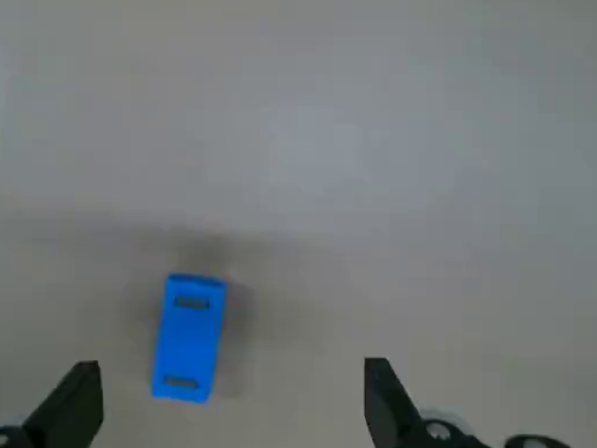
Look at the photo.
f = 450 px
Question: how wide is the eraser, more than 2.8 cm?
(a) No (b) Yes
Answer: (b)

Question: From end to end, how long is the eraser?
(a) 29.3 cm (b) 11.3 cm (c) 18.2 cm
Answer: (b)

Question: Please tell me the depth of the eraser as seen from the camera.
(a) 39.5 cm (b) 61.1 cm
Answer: (a)

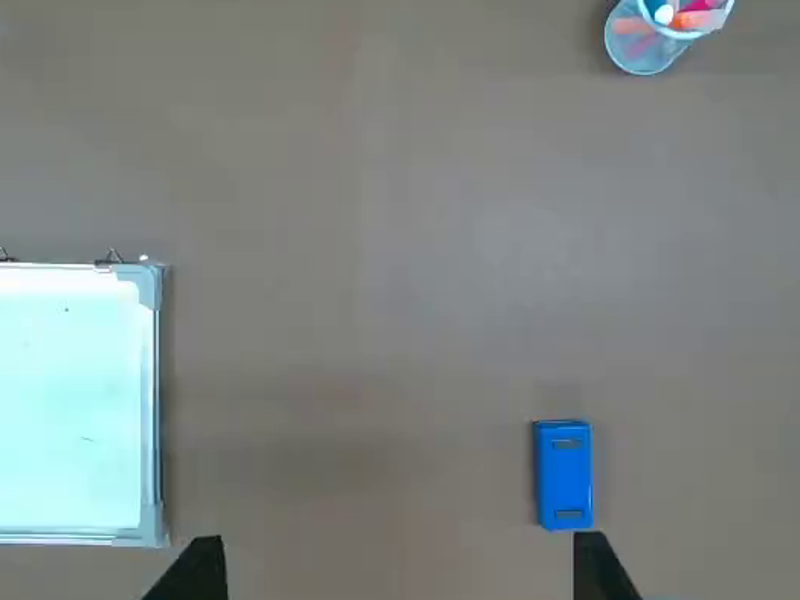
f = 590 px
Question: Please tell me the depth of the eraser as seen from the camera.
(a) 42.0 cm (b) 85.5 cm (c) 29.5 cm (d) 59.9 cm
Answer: (d)

